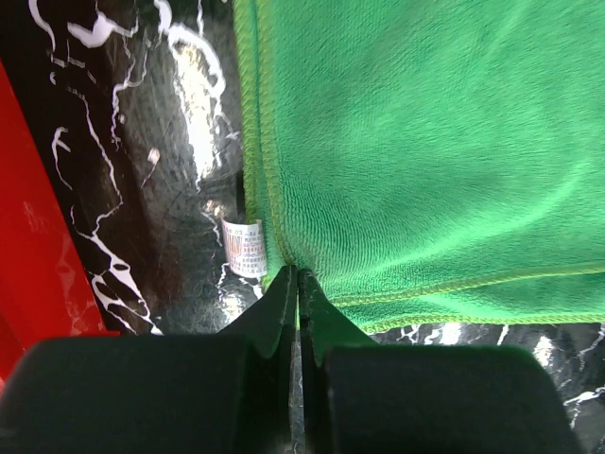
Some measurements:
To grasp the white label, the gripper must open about 2 centimeters.
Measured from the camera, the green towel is 15 centimeters away.
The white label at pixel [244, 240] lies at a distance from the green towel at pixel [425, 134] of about 9 centimeters.
